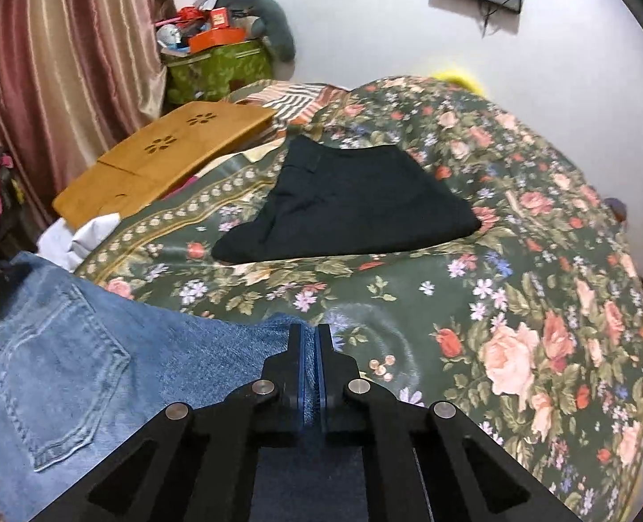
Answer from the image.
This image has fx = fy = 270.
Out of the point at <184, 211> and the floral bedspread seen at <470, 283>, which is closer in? The floral bedspread seen at <470, 283>.
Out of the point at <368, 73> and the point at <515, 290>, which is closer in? The point at <515, 290>.
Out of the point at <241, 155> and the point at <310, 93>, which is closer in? The point at <241, 155>.
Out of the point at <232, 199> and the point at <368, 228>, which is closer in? The point at <368, 228>.
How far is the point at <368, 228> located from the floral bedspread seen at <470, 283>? Approximately 12.4 centimetres.
